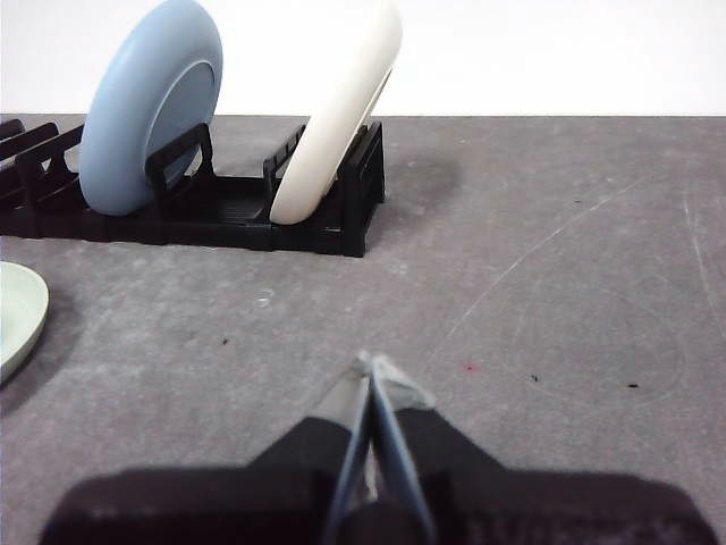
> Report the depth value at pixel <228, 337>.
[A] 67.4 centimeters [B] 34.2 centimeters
B
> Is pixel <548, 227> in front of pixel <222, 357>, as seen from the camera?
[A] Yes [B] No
B
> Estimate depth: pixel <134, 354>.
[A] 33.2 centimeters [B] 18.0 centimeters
A
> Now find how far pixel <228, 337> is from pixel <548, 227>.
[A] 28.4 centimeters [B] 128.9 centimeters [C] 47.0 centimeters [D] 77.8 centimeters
A
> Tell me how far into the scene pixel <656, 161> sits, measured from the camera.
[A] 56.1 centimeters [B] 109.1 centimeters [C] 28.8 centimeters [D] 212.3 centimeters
A
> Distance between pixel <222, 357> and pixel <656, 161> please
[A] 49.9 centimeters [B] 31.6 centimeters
A
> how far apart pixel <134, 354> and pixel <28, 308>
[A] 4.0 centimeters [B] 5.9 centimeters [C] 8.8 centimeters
C
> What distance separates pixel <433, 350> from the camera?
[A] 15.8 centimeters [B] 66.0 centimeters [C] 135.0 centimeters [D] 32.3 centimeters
D
